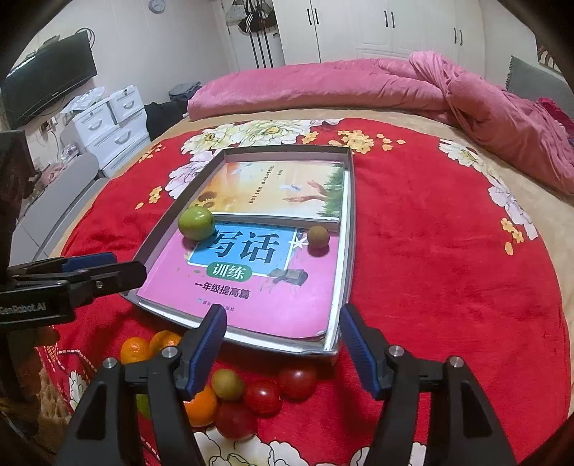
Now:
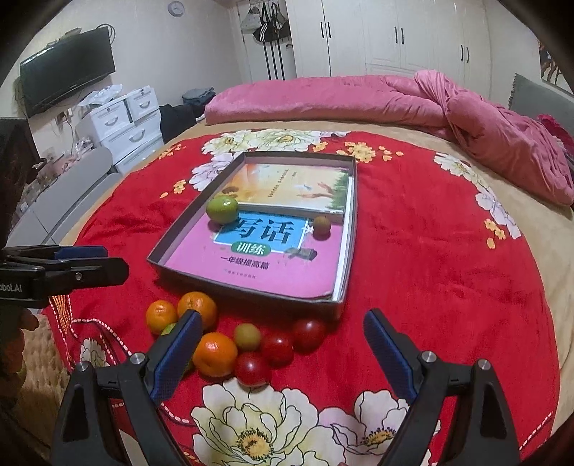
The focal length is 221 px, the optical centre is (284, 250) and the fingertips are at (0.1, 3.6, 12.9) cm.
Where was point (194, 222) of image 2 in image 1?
[167, 239]
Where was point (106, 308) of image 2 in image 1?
[84, 341]
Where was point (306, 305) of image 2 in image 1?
[295, 353]
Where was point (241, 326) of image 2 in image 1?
[220, 373]
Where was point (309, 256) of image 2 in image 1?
[298, 279]
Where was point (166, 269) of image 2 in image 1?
[139, 298]
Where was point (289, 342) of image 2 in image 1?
[275, 393]
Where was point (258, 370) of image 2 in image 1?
[241, 422]
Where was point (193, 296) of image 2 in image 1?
[164, 337]
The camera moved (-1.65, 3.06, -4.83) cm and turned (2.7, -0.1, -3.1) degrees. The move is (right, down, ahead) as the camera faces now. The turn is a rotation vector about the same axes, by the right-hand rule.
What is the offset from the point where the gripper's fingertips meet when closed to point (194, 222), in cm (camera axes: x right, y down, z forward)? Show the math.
In image 1: (167, 239)
Lens distortion: too large to triangulate
Estimated depth ≈ 31.1 cm
Right of the camera ≈ -13.6 cm
Down from the camera ≈ -4.2 cm
From the fingertips = (right, down, depth) − fingertips = (-13.6, -4.2, 31.1) − (0.1, 3.6, 12.9) = (-13.7, -7.8, 18.2) cm
Would closing now pinch that exact spot? no
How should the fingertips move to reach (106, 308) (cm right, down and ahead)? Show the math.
In image 1: (84, 341)
Lens distortion: too large to triangulate
Estimated depth ≈ 22.1 cm
Right of the camera ≈ -24.6 cm
Down from the camera ≈ 7.9 cm
From the fingertips = (right, down, depth) − fingertips = (-24.6, 7.9, 22.1) − (0.1, 3.6, 12.9) = (-24.7, 4.3, 9.2) cm
Would closing now pinch that exact spot? no
